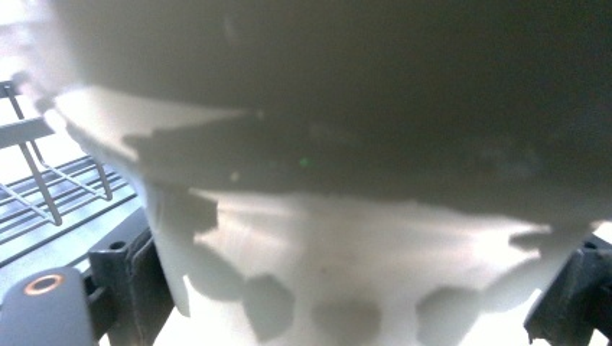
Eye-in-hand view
Q: From the point at x=132, y=322, how far is the point at x=103, y=286?
Options: 1.0cm | 4.1cm | 2.1cm
A: 1.0cm
Q: does the point at x=3, y=172 sit closer to the lens than the point at x=108, y=264 does
Options: No | Yes
A: No
Q: I'd like the distance from the camera to the point at x=55, y=258.
Options: 88.1cm | 8.3cm | 40.1cm | 18.3cm
A: 18.3cm
Q: distance from camera to the point at x=103, y=286?
Options: 2.1cm | 3.1cm | 4.5cm | 6.6cm
A: 6.6cm
Q: How far off is the point at x=553, y=317 from whoever took this picture?
Options: 29.0cm | 14.1cm | 6.9cm | 59.7cm
A: 6.9cm
Q: Quick one: depth of the point at x=132, y=322?
Options: 13.8cm | 3.4cm | 28.0cm | 6.8cm
A: 6.8cm
